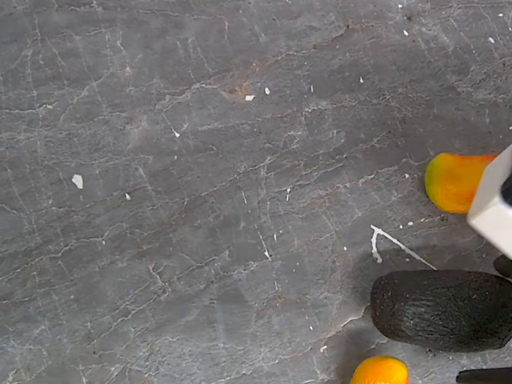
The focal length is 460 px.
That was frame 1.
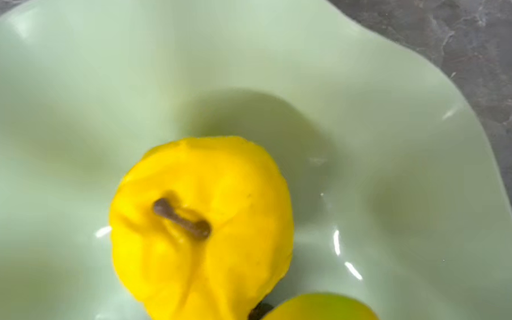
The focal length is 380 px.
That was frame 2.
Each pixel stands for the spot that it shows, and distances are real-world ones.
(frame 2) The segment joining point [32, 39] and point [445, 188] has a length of 144 millimeters.
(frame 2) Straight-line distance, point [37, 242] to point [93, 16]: 87 millimeters.
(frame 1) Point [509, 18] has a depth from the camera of 377 millimeters.
